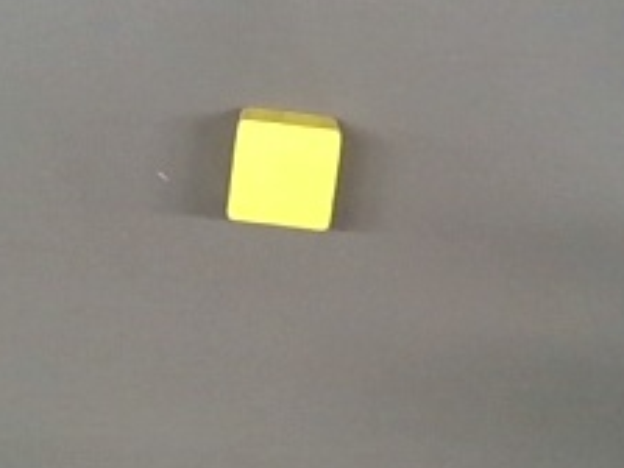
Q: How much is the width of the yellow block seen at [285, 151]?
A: approximately 4.7 centimetres
